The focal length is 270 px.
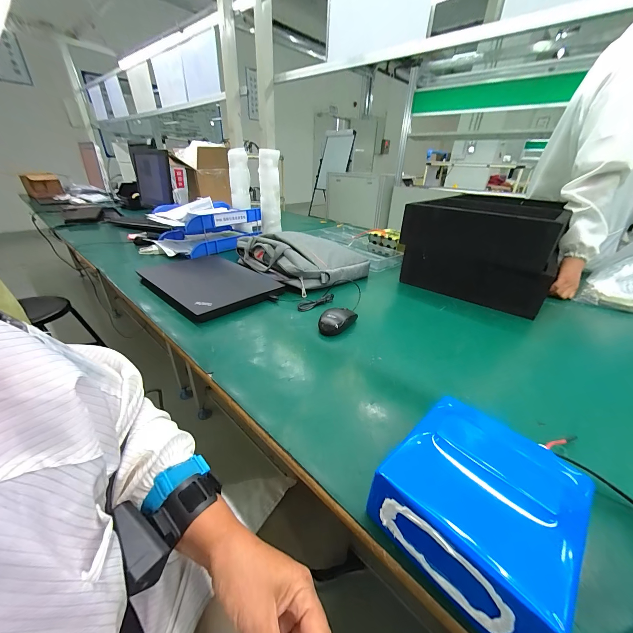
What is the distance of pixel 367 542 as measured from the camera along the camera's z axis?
26.6cm

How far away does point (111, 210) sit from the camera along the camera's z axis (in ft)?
5.59

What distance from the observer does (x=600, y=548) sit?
0.908 ft

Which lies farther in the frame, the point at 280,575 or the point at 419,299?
the point at 419,299

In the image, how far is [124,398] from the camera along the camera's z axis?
297mm

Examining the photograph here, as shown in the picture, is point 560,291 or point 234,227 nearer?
point 560,291

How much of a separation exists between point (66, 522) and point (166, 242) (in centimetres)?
103.0

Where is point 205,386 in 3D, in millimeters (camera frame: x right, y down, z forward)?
(-523, 328, 1282)

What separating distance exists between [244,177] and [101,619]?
1300 mm

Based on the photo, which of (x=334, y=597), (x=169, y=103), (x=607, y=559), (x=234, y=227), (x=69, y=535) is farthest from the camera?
(x=169, y=103)

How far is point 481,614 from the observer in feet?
0.67

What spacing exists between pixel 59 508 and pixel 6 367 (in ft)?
0.31

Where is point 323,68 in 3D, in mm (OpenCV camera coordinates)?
(21, -721, 795)

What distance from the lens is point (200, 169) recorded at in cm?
139.9

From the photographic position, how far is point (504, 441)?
0.28 metres

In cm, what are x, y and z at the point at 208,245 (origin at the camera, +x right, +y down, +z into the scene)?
(-40.1, -26.3, 101.8)

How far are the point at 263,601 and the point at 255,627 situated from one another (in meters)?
0.01

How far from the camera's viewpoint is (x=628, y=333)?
69.3 centimetres

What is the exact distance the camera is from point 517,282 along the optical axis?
0.67 m

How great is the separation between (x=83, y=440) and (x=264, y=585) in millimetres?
185

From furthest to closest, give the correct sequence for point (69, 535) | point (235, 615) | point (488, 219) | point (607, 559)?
point (488, 219) → point (607, 559) → point (235, 615) → point (69, 535)

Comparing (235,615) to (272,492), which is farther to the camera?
(272,492)

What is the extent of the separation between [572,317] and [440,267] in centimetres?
38.4
